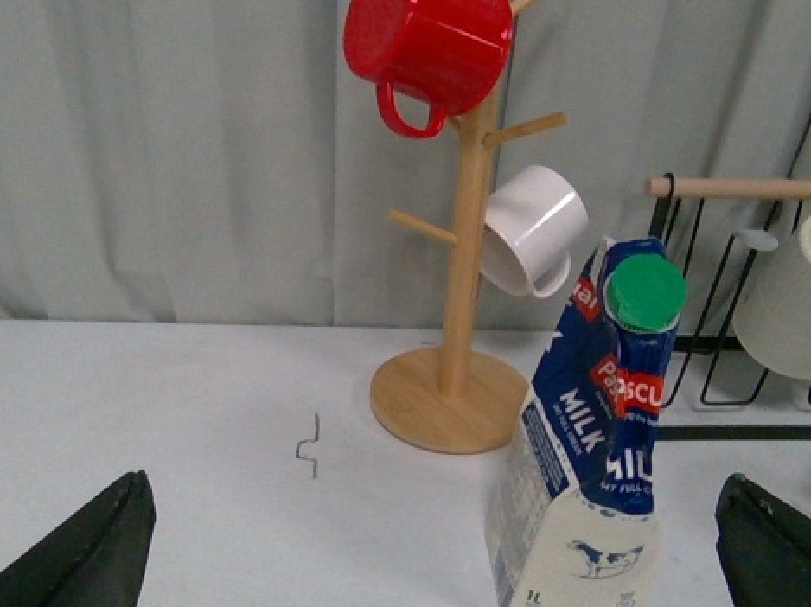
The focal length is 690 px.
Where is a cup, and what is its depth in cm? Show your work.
Location: (535, 215)
Edge pixels: (507, 291), (553, 171)
Size in pixels = √((553 − 507)² + (291 − 171)²) = 129 px
Physical size ≈ 8.9 cm
Depth = focal length × physical size ÷ size in pixels = 690 × 8.9 ÷ 129 = 47.6 cm
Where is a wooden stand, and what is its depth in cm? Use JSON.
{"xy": [450, 400], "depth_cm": 52.4}
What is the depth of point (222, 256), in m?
0.59
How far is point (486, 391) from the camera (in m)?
0.54
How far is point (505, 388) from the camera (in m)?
0.54
